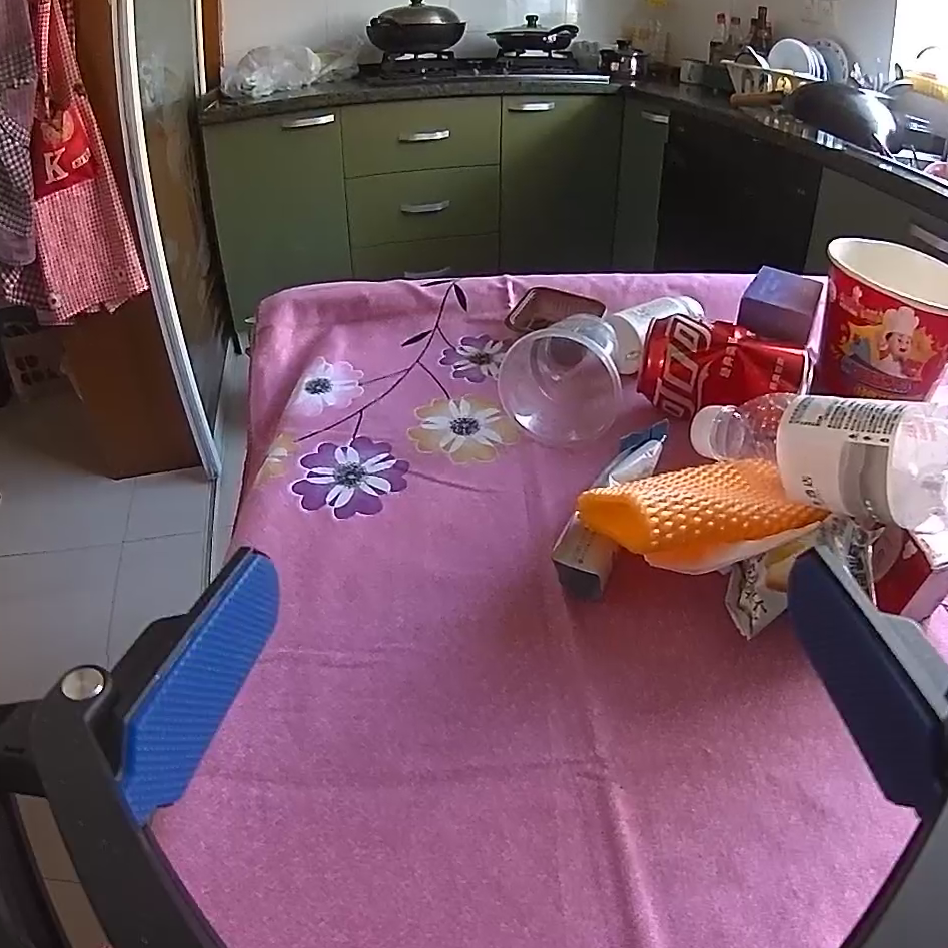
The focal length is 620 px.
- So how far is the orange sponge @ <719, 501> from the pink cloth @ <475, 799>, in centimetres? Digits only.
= 16.8
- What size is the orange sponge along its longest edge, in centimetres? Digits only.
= 9.6
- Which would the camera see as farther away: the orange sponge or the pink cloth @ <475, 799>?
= orange sponge
